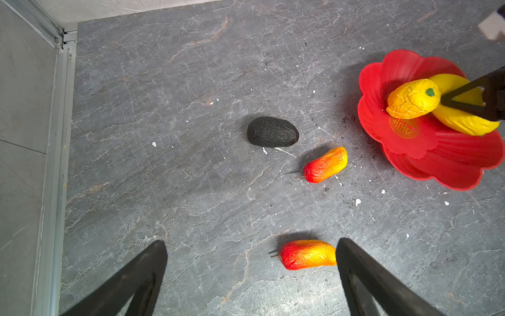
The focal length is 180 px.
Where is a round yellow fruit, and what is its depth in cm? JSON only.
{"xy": [414, 99], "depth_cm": 30.7}
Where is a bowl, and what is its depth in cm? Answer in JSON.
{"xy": [430, 152], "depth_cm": 33.4}
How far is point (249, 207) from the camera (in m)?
0.303
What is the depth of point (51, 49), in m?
0.397
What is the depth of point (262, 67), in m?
0.392
